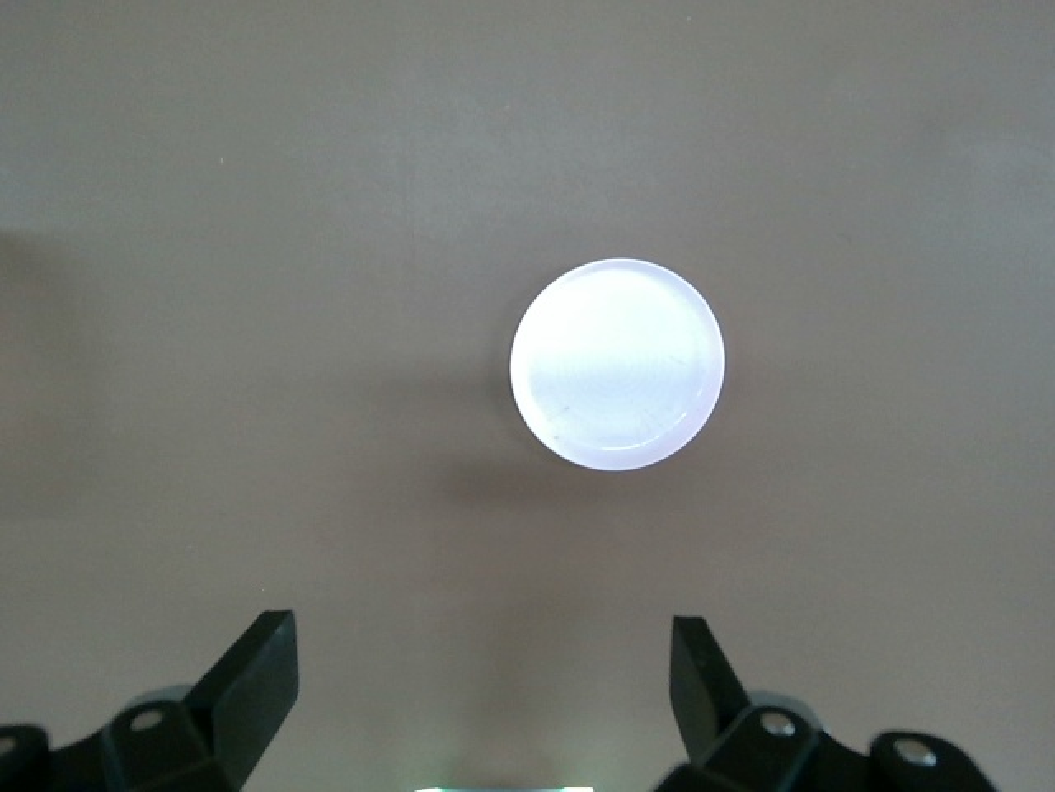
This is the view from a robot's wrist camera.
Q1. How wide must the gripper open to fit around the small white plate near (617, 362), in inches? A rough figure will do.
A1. 7

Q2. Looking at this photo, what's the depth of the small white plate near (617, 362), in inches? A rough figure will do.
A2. 22

